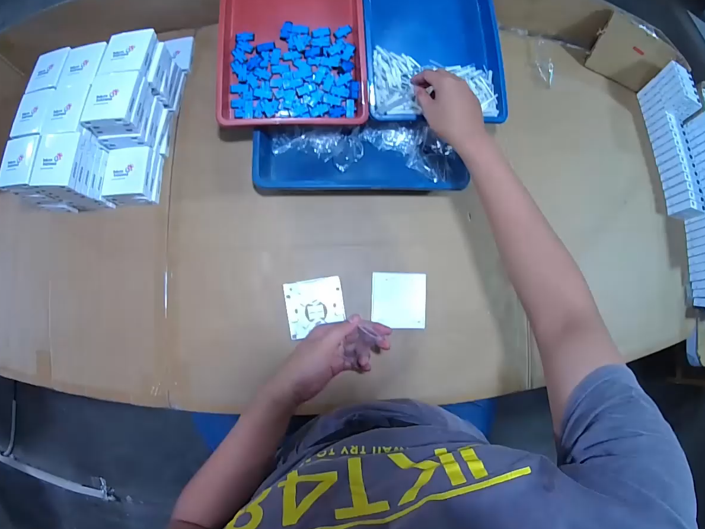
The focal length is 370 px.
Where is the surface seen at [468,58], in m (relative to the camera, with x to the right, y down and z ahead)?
(0.212, -0.356, 0.546)

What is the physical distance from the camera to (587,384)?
0.917 feet

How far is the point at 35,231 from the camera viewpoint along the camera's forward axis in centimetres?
52.8

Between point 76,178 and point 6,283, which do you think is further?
point 6,283

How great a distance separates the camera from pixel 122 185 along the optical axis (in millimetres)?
500

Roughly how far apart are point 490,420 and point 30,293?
0.918m

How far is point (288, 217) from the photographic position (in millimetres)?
577

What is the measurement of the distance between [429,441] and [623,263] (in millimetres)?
565

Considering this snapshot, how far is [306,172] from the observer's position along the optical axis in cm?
57.8

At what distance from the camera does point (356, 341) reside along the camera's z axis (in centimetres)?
50.7

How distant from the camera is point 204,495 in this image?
359 mm

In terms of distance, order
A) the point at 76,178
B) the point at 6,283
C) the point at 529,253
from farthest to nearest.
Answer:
the point at 6,283
the point at 76,178
the point at 529,253

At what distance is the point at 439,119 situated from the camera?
461 mm

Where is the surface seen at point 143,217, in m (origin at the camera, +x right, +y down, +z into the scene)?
(-0.363, -0.078, 0.559)

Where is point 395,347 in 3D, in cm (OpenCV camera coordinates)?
(6.7, 12.9, 55.5)

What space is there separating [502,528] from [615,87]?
96.7 cm

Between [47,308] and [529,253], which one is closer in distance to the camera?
[529,253]

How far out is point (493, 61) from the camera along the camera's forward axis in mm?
528

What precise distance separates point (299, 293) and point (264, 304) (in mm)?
57

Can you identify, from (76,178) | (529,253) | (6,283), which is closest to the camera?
(529,253)

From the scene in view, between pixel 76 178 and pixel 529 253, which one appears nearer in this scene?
pixel 529 253

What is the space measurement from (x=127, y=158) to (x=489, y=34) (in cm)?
66.2

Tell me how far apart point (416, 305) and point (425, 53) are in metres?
0.425
